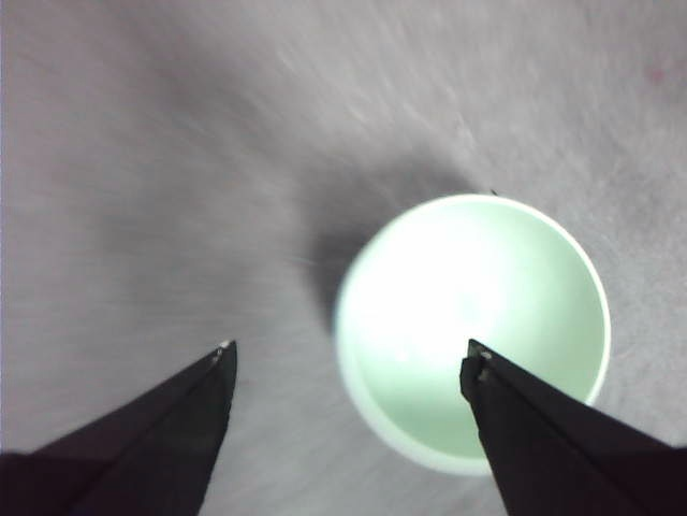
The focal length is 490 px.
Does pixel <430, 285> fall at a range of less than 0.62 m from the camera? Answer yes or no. yes
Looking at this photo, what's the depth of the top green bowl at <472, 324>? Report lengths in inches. The camera is 13 in from the top green bowl at <472, 324>.
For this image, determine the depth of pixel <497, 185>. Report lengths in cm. Close to 36 cm.
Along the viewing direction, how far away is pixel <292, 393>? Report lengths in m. Roughly 0.33 m.
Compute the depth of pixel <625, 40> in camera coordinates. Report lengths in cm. Close to 38 cm.
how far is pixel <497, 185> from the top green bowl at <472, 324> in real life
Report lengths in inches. Around 4 in.
